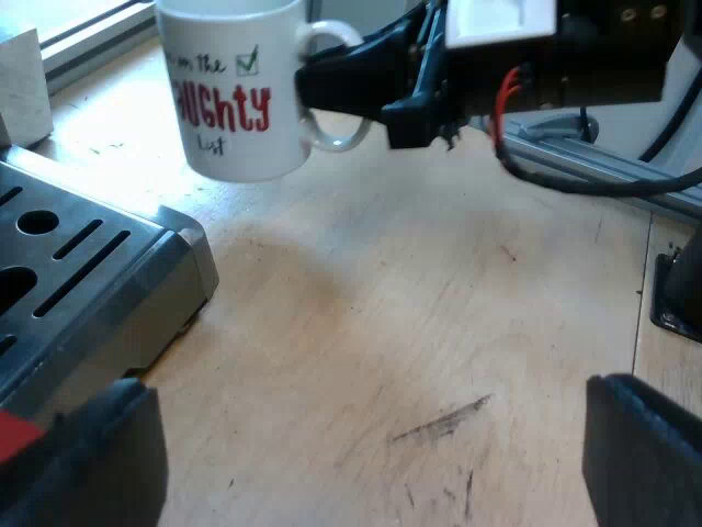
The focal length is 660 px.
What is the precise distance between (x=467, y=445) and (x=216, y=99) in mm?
227

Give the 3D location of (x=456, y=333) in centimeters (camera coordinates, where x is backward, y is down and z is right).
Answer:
(-40.6, 3.2, 5.9)

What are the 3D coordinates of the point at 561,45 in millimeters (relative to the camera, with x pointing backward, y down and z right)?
(-295, -103, 88)

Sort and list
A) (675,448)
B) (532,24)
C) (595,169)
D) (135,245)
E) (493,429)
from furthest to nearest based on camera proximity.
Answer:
(595,169), (493,429), (135,245), (532,24), (675,448)

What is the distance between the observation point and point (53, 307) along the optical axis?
0.29 metres

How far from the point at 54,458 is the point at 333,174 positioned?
0.43 m

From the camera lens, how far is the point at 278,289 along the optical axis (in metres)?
0.41

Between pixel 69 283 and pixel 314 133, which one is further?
pixel 314 133

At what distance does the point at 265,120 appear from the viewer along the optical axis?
0.37 metres

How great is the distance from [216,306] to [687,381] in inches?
11.33

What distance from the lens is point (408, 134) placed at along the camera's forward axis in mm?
292

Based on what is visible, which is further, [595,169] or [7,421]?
[595,169]

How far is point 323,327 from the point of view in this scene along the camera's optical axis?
1.280 ft

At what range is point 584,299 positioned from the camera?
44.9 centimetres

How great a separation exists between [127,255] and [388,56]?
6.27 inches

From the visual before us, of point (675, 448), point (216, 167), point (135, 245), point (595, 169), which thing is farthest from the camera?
point (595, 169)

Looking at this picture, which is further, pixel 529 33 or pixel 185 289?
pixel 185 289

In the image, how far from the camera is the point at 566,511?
331 millimetres

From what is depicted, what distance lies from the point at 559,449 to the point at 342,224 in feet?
0.67

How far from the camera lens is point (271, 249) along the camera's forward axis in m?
0.43

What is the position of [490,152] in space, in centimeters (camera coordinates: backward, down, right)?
(-56.5, -10.9, 11.1)

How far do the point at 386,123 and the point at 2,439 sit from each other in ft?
0.73

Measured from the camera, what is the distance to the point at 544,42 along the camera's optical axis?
0.29m
